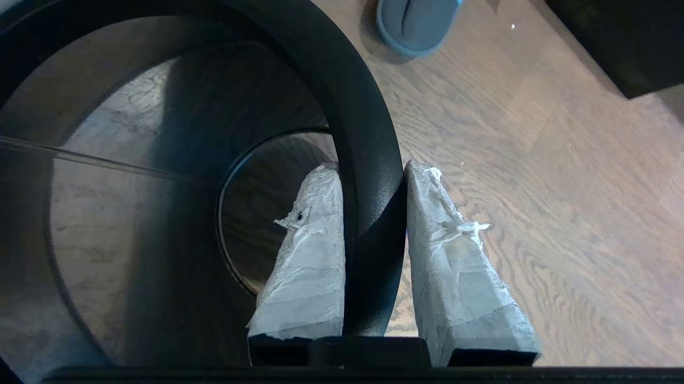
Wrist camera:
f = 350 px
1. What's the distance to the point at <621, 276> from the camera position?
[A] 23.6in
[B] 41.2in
A
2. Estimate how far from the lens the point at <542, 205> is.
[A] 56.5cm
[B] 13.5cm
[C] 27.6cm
A
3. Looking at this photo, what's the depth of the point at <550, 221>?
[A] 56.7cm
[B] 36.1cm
A
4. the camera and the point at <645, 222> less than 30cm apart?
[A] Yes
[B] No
B
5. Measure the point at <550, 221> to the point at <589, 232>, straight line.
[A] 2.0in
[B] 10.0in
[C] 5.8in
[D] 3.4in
D
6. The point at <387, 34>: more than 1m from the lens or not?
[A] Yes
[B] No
B
